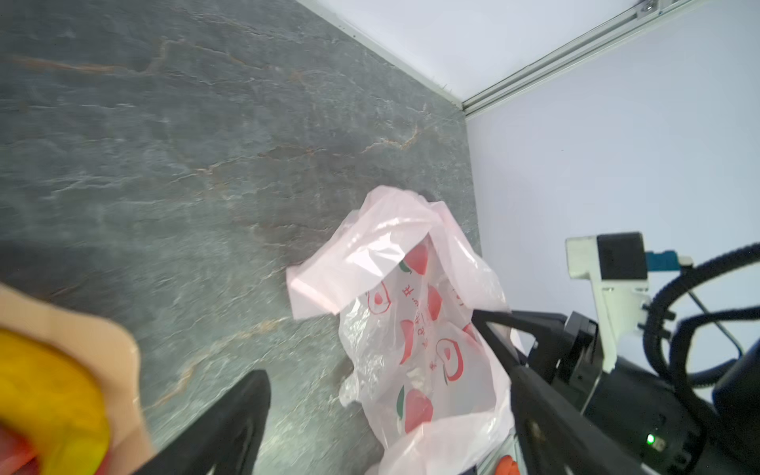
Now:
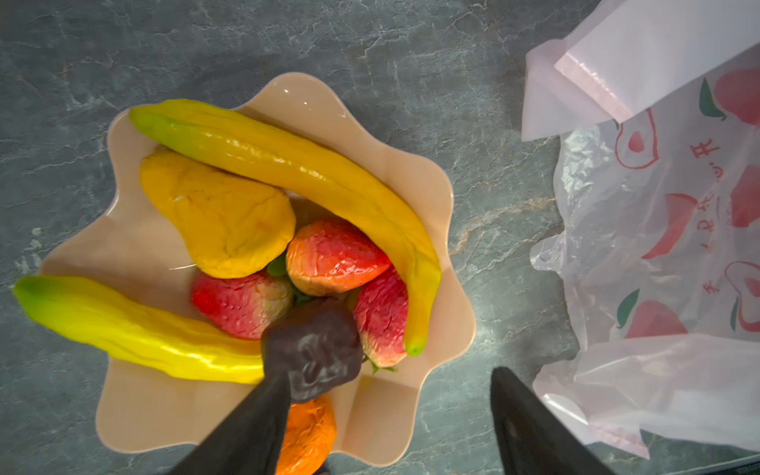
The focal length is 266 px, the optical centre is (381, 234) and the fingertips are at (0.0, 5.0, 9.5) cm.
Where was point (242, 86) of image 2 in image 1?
out of view
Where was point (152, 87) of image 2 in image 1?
out of view
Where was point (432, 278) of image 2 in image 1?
[87, 456]
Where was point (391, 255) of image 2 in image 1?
[35, 439]
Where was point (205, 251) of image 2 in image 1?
out of view
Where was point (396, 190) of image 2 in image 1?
[63, 350]
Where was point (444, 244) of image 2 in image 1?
[130, 403]
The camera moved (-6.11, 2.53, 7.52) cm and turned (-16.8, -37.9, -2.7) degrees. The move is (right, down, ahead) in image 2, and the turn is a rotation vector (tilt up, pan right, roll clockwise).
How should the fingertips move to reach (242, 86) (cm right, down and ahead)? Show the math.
Same point in image 1: out of view, so can't triangulate
Depth ≈ 20.7 cm
Right of the camera ≈ -10.8 cm
Down from the camera ≈ -10.8 cm
Offset = (right, down, depth) − fingertips = (-10.8, -10.8, 20.7) − (0.0, 5.0, 9.5) = (-10.8, -15.8, 11.2) cm
Is that point where the fingertips would close? no
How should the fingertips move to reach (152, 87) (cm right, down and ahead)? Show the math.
Same point in image 1: out of view, so can't triangulate
Depth ≈ 20.1 cm
Right of the camera ≈ -17.3 cm
Down from the camera ≈ -10.4 cm
Offset = (right, down, depth) − fingertips = (-17.3, -10.4, 20.1) − (0.0, 5.0, 9.5) = (-17.3, -15.4, 10.6) cm
Is that point where the fingertips would close? no
